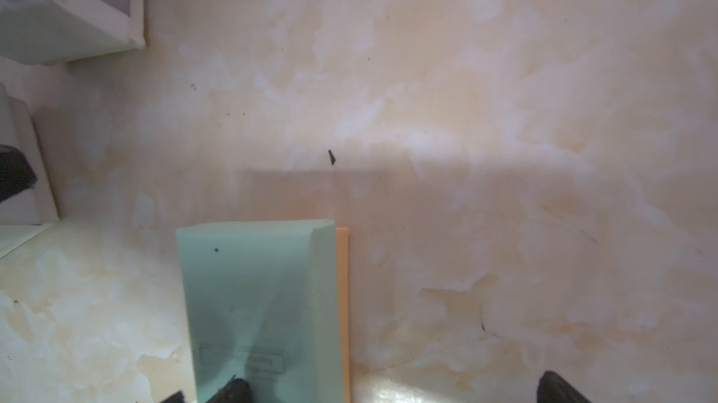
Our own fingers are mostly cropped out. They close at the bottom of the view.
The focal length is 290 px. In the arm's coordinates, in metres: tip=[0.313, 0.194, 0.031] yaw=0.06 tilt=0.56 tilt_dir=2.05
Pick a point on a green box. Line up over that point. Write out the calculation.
Green box: at (253, 300)
Where the gripper would land: (410, 365)
Error right in the image ≈ -0.040 m
Error up in the image ≈ 0.028 m
Image right, in the arm's axes = (cos(yaw), sin(yaw)) = (cos(0.06), sin(0.06)) = (0.998, 0.060)
Image up, in the arm's axes = (-sin(yaw), cos(yaw)) = (-0.060, 0.998)
Move = error right * image right + error up * image up = -0.040 * (0.998, 0.060) + 0.028 * (-0.060, 0.998) = (-0.042, 0.026) m
Goal = tip + move = (0.313, 0.194) + (-0.042, 0.026) = (0.271, 0.220) m
Length of the move = sqrt((-0.042)^2 + 0.026^2) = 0.049 m
Lined up to begin with (within 0.02 m)? 0.049 >= 0.02, so no
